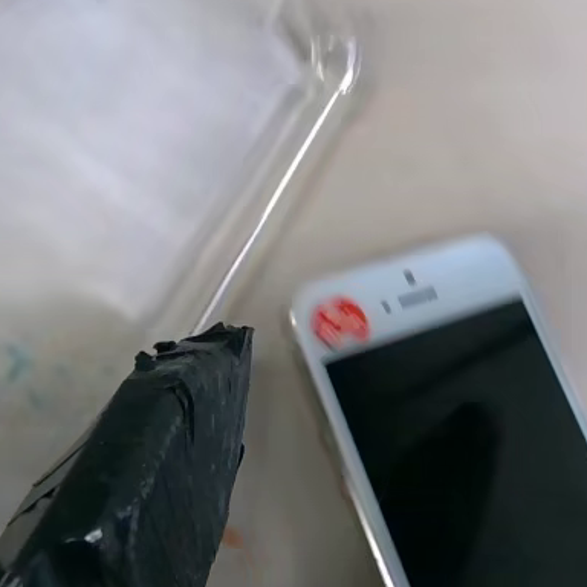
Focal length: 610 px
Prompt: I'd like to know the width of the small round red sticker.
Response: Maybe 1.1 centimeters.

